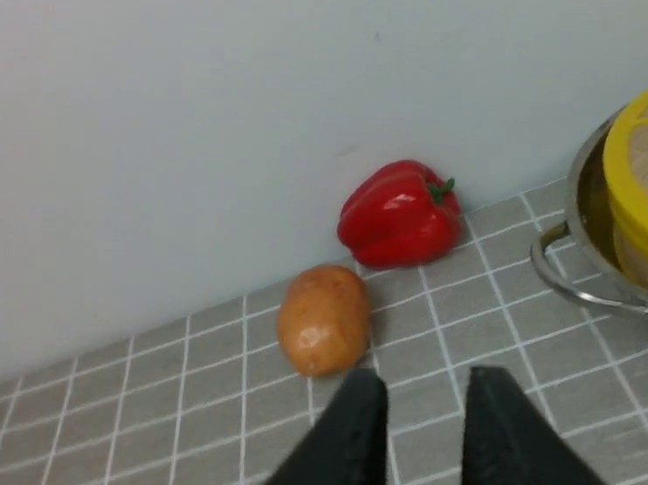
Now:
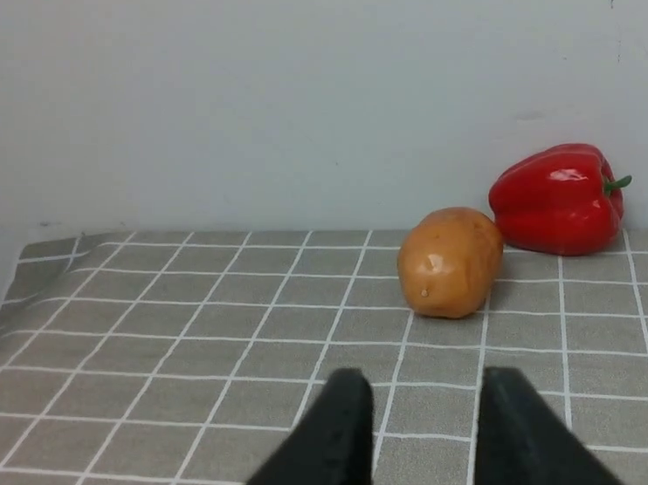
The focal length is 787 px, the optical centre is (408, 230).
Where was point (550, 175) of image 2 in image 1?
[384, 206]
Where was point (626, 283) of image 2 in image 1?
[482, 274]
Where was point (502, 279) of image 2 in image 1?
[378, 309]
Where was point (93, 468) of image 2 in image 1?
out of view
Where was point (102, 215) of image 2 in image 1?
out of view
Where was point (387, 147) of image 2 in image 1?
[230, 219]
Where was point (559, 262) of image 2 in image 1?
[421, 273]
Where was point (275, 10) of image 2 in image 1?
[71, 140]
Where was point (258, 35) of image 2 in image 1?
[65, 167]
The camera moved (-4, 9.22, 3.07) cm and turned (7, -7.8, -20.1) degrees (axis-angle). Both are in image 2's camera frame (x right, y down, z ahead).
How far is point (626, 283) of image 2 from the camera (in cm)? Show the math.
Match in image 1: (482, 274)
Lens distortion: small
Without the rotation = (482, 274) rotated by (-7, 7.8, 20.1) degrees = (554, 415)
Parallax in y = 415 - 283 = 132 px
Pixels from centre = 415 - 230 = 185 px
Depth = (focal length × move down - pixels from centre × move ahead) / parallax = (787 × 9.22 - 185 × 3.07) / 132 = (7256.14 - 567.95) / 132 = 6688.19 / 132 = 50.7 cm
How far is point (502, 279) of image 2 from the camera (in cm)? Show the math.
Match in image 1: (378, 309)
Lens distortion: small
Without the rotation = (378, 309) rotated by (-7, 7.8, 20.1) degrees = (441, 409)
Parallax in y = 409 - 279 = 130 px
Pixels from centre = 409 - 230 = 179 px
Depth = (focal length × move down - pixels from centre × move ahead) / parallax = (787 × 9.22 - 179 × 3.07) / 130 = (7256.14 - 549.53) / 130 = 6706.61 / 130 = 51.6 cm
